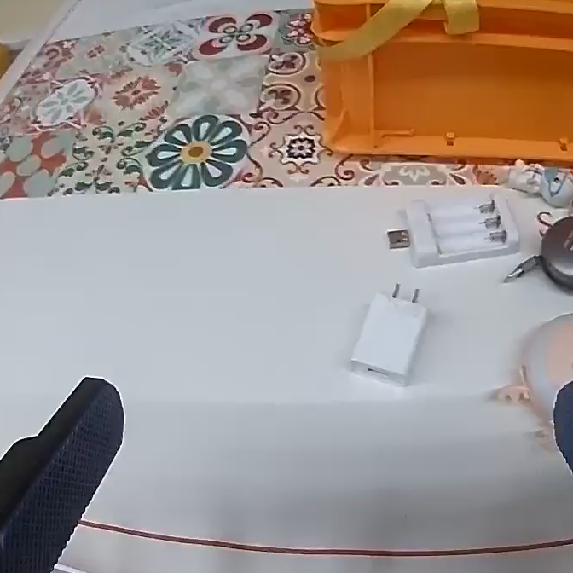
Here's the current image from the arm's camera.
Do you know how wide the white charger near 389,338 is? Use centimeters.
3.4 centimeters
what is distance of the white charger near 389,338 to the camera
Use centimeters.
30.1 centimeters
Guess the length of the white charger near 389,338. Use centimeters.
5.0 centimeters
From the camera, how far is the orange crate near 536,83? Use centimeters.
35.3 centimeters
